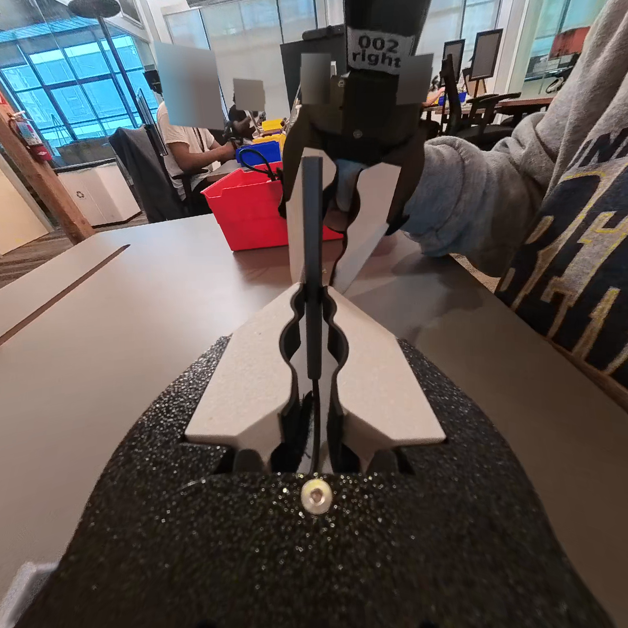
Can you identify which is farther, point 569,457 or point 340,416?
point 569,457

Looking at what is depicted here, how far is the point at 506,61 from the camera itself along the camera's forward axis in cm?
467.9

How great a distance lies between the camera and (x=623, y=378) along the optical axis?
0.546 ft

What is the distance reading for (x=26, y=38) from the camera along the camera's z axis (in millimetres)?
3736

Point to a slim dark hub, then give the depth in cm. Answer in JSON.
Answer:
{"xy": [312, 237], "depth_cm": 12.6}

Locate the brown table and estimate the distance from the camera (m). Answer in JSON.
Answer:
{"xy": [136, 322], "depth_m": 0.324}

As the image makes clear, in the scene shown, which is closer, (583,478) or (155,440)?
(155,440)

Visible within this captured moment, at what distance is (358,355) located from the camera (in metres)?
0.088

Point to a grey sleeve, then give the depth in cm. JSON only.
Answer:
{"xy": [476, 190], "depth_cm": 26.3}

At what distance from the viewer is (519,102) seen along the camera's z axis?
2107mm

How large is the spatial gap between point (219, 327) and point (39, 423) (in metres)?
0.163

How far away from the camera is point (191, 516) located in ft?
0.154

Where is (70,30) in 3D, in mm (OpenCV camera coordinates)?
(-3505, -4078, 3787)

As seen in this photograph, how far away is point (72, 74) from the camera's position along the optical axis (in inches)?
161.68

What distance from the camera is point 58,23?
140.65 inches

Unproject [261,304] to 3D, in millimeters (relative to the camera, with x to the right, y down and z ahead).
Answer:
(-64, -11, 319)

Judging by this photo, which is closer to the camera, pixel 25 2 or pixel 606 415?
pixel 606 415

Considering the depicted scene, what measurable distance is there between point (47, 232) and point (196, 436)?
18.773ft

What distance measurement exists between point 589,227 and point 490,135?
103.47 inches

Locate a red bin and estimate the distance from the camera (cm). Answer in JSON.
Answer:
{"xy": [251, 210], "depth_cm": 40.9}

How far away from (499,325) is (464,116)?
3.259 meters
